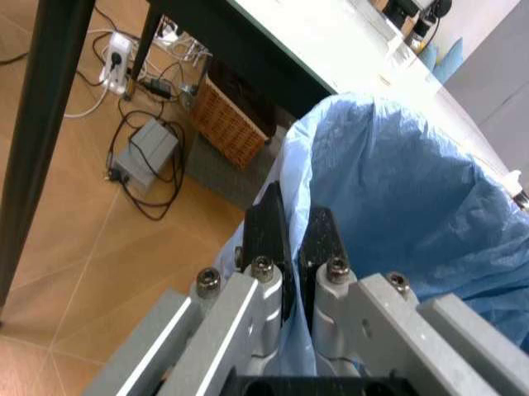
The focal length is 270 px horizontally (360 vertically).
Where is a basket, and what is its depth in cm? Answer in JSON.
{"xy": [217, 119], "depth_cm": 103.8}
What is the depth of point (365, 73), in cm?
35.3
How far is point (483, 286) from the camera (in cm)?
18.4
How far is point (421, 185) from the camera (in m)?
0.19
